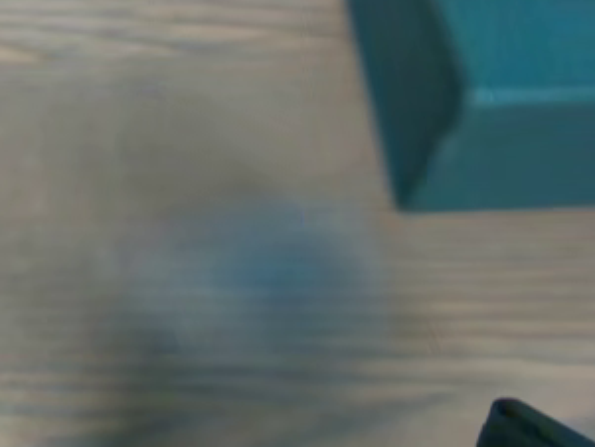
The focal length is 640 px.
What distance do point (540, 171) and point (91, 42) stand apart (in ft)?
0.715

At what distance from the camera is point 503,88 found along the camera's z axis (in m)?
0.231

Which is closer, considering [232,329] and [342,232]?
[232,329]

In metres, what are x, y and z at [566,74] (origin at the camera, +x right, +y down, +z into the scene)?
(0.090, -0.051, 0.237)

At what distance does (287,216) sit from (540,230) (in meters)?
0.112

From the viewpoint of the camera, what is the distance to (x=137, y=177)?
0.285 metres

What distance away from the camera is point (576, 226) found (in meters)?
0.311

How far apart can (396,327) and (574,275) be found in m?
0.083

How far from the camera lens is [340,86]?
0.329 metres

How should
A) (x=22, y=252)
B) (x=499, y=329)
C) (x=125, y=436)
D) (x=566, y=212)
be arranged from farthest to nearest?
1. (x=566, y=212)
2. (x=499, y=329)
3. (x=22, y=252)
4. (x=125, y=436)

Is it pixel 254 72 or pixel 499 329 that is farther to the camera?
pixel 254 72

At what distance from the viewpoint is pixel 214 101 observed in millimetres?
312

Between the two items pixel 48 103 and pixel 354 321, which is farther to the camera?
pixel 48 103

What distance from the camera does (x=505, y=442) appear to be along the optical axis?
0.096m

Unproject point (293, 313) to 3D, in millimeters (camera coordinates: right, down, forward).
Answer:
(-3, 37, 268)

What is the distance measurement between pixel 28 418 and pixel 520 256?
215 mm

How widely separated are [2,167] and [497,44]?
0.210m

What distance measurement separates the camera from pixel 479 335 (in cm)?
27.7

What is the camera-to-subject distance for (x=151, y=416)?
0.238 m

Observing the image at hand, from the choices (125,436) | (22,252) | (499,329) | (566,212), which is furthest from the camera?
(566,212)

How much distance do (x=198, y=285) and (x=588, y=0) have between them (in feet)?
0.599

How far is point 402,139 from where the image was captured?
289mm

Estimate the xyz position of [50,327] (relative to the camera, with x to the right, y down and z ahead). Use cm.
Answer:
(-9.9, 4.2, 24.6)
